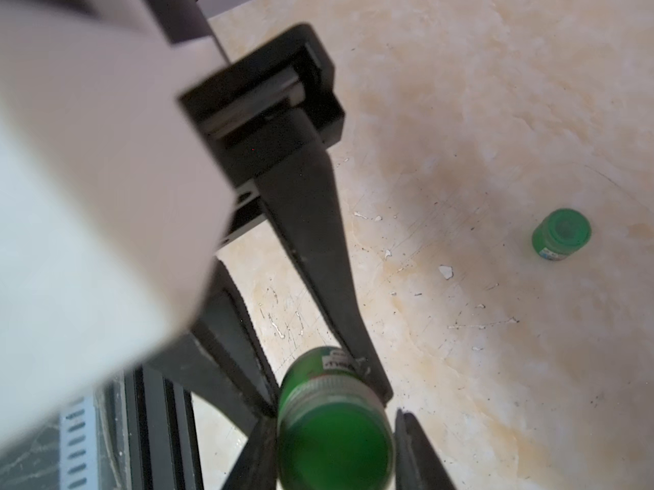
Right now, the lid near [336, 462] is 0.6 cm from the gripper tips.
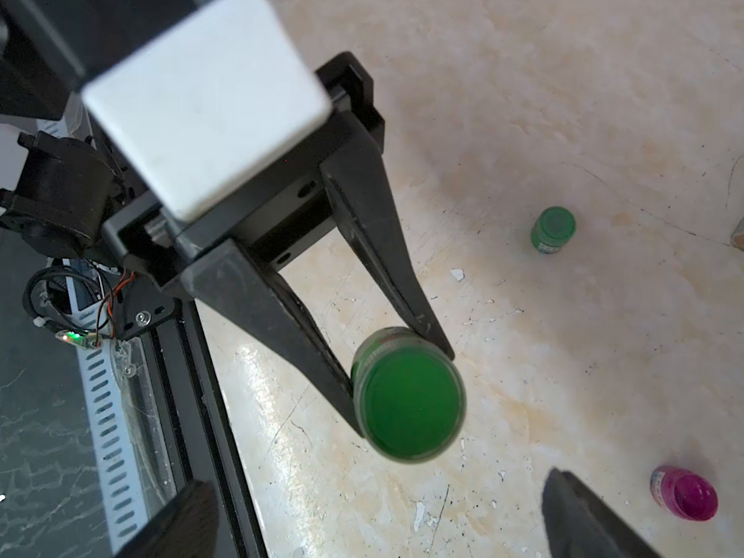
Right now, the open pink jar near [684, 493] is 33.9 cm from the gripper tips.
